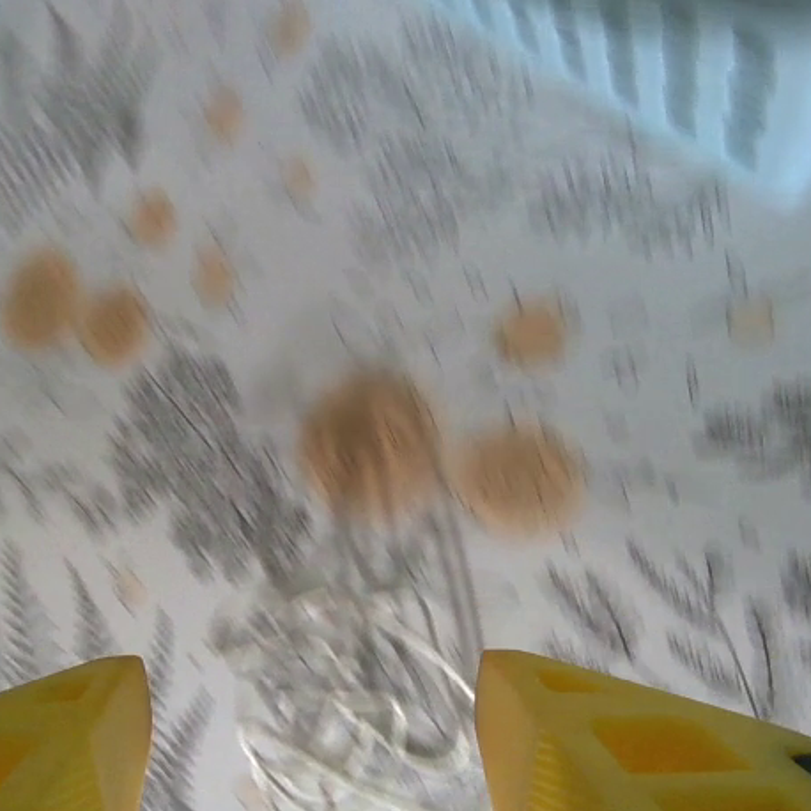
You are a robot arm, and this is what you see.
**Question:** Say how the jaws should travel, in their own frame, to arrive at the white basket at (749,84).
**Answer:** In the end effector's own frame, reaching the white basket takes a move of 10.6 centimetres to the right, 7.6 centimetres up and 11.1 centimetres forward.

